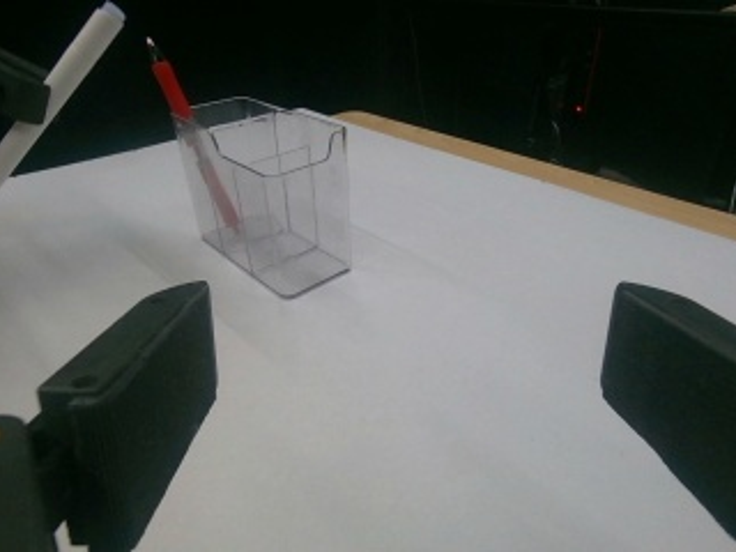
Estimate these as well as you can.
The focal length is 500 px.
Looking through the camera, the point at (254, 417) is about 9.7 inches away.
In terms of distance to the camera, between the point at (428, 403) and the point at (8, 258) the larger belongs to the point at (8, 258).
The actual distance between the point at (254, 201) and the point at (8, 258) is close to 9.0 inches.
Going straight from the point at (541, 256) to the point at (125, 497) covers 13.9 inches.
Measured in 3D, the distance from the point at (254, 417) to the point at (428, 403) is 3.4 inches.
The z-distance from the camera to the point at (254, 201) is 11.9 inches.
